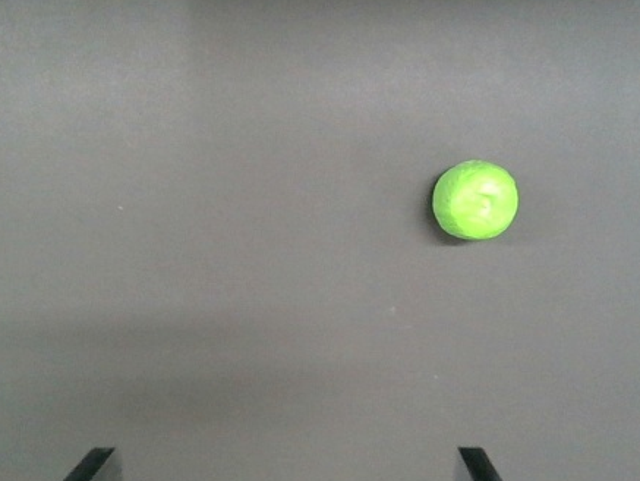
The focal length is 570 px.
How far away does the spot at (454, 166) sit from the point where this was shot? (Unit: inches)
I'd estimate 21.8 in.
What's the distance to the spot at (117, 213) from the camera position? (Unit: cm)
Around 56.2 cm.
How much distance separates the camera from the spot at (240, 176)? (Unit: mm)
About 557 mm from the camera.
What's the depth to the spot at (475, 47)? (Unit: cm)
It's roughly 54.1 cm from the lens.
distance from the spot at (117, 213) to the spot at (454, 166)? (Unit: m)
Straight line: 0.334 m.
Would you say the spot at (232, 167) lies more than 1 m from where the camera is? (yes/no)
no
